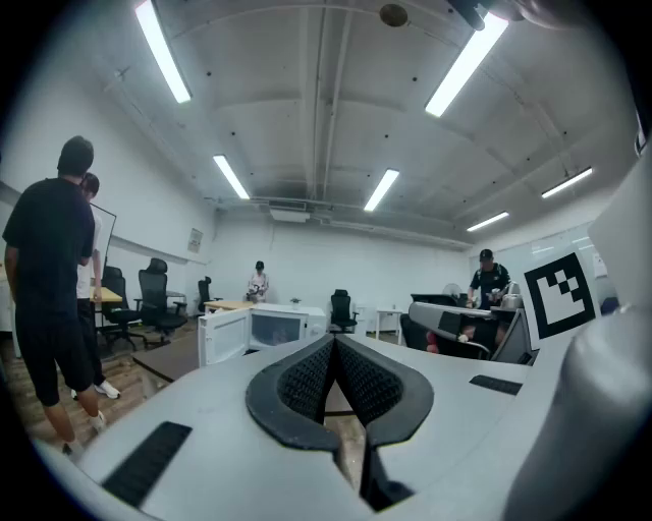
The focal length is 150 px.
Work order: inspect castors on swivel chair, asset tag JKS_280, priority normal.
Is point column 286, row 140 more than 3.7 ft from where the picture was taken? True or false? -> true
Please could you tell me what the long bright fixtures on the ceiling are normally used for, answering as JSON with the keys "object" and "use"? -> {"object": "ceiling lights", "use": "lighting up a room"}
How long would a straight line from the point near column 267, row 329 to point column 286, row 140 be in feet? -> 9.7 ft
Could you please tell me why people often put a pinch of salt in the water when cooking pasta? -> People salt the water so that the pasta takes on flavour as it cooks.
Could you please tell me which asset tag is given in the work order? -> The asset tag is JKS_280.
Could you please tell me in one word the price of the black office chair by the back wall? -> Unknown
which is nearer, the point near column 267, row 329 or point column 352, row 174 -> the point near column 267, row 329
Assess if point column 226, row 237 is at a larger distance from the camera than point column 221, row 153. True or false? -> true
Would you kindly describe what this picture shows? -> A wide-angle view past a gripper's dark jaws shows a white-walled room with a few people, black office chairs, tables and long ceiling lights.
